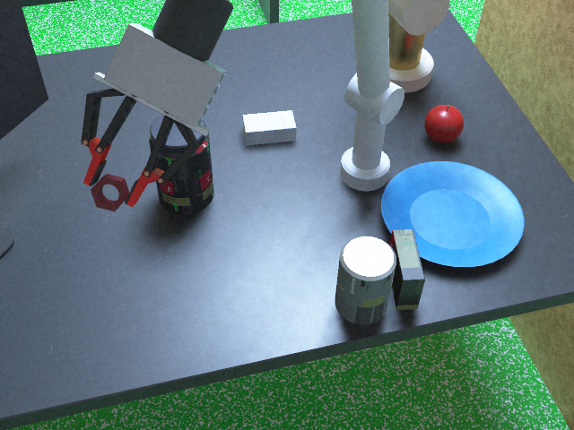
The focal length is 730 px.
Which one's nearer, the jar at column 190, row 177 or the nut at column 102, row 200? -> nut
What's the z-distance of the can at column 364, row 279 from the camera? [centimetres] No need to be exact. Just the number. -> 93
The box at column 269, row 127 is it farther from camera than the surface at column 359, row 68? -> Yes
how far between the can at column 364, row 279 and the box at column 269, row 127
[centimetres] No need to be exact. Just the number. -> 40
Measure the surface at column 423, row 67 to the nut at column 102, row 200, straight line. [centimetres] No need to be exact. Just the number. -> 79
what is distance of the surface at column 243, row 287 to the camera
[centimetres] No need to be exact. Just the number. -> 105
